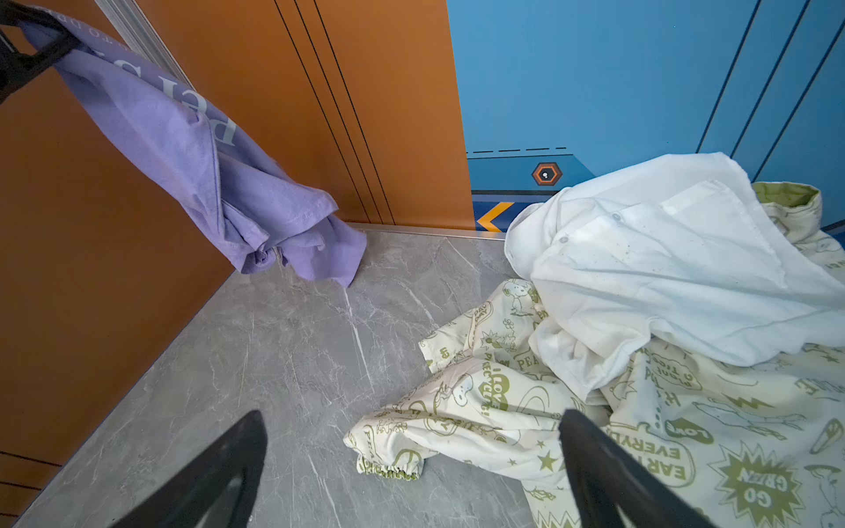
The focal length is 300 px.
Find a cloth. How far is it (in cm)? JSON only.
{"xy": [253, 211], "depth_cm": 39.9}
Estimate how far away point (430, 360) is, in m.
0.434
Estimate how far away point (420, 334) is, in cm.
49.0
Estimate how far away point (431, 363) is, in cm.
43.3
